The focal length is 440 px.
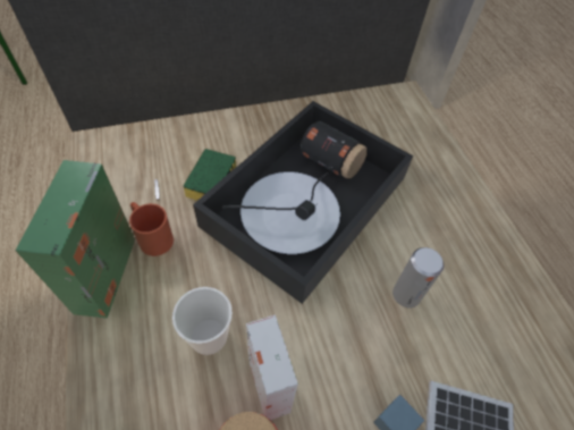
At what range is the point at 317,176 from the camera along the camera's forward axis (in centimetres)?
95.9

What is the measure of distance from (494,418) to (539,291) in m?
0.273

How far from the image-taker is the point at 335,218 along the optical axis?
0.875 m

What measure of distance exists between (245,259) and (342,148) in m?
0.293

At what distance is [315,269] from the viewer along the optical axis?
750mm

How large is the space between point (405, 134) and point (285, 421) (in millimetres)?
691

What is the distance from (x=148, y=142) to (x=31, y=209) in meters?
1.011

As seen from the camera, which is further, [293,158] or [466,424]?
[293,158]

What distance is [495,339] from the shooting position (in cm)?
77.2

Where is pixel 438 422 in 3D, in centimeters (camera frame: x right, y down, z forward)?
(23.1, 31.6, 67.7)

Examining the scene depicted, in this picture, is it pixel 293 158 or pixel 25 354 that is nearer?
pixel 293 158

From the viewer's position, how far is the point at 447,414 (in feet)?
2.254

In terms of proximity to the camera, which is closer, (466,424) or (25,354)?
(466,424)

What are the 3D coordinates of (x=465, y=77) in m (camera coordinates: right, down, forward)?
(0.957, -0.736, 2.324)

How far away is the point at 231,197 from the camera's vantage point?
90.3 cm

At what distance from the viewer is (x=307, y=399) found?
704 millimetres

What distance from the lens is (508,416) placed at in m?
0.689
